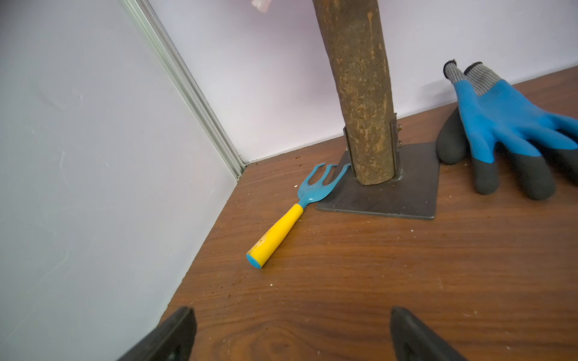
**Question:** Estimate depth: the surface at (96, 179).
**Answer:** Somewhere near 0.295 metres.

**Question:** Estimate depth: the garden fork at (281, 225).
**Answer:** Somewhere near 0.286 metres.

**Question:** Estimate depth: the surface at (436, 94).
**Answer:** Somewhere near 0.386 metres.

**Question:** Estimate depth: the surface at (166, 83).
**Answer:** Somewhere near 0.419 metres.

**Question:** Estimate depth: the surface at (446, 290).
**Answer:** Somewhere near 0.172 metres.

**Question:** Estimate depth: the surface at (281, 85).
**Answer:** Somewhere near 0.452 metres.

